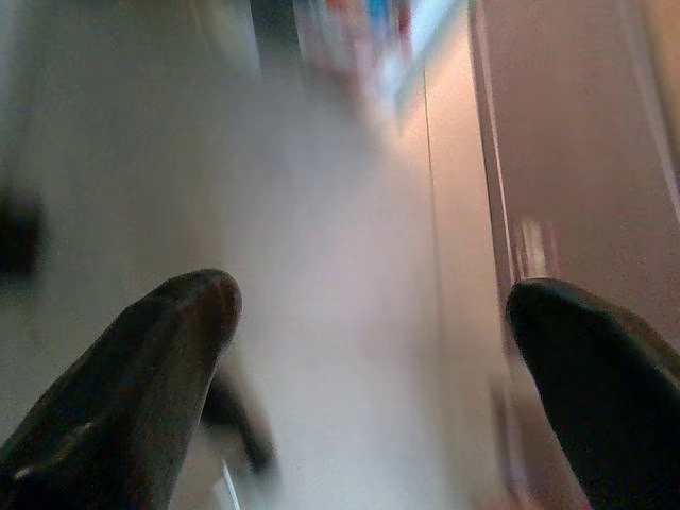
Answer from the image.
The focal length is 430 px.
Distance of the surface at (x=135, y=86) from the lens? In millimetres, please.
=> The surface at (x=135, y=86) sits about 912 millimetres away.
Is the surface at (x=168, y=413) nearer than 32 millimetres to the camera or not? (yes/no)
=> no
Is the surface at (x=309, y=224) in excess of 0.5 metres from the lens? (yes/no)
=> yes
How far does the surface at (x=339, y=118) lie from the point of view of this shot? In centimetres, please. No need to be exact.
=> The surface at (x=339, y=118) sits about 88 centimetres away.
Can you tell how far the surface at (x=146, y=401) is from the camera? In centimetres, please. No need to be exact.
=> Looks like 6 centimetres.
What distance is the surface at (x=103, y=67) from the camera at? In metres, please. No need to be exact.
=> 0.90 metres.
